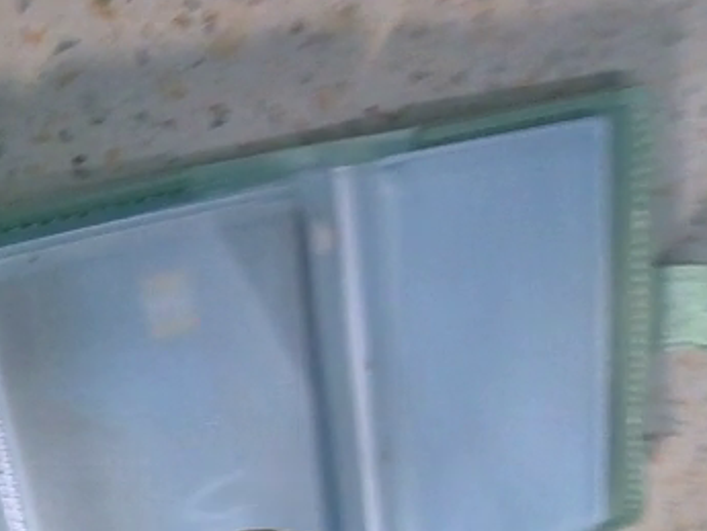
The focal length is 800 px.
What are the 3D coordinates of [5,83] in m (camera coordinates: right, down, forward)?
(-0.051, -0.027, 0.113)

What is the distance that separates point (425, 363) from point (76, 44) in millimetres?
84

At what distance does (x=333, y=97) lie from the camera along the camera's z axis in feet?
0.464

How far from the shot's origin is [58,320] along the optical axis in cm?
11.5

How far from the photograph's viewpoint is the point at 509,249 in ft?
0.522

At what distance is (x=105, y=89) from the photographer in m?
0.121

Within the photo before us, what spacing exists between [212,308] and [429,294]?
4.4 cm

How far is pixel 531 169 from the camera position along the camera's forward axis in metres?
0.158

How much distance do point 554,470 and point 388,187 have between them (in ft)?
0.259

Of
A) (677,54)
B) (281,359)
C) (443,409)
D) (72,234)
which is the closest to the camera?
(72,234)

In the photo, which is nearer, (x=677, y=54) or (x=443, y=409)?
(x=443, y=409)

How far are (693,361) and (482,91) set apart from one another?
97 mm

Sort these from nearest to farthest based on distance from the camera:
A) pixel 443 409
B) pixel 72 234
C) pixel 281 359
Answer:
pixel 72 234, pixel 281 359, pixel 443 409

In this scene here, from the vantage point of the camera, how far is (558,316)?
6.67 inches

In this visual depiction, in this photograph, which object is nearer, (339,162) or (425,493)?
(339,162)

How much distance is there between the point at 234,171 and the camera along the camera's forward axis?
13.4cm

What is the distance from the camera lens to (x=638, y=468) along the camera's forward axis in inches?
7.81

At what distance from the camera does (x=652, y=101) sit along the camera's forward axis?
0.181 metres

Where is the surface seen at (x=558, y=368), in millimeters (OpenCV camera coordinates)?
(43, 22, 173)

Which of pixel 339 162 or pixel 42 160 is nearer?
pixel 42 160

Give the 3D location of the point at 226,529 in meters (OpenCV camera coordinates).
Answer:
(-0.022, 0.047, 0.138)

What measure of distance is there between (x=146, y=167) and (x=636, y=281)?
0.362 ft

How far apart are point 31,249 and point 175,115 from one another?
1.27 inches
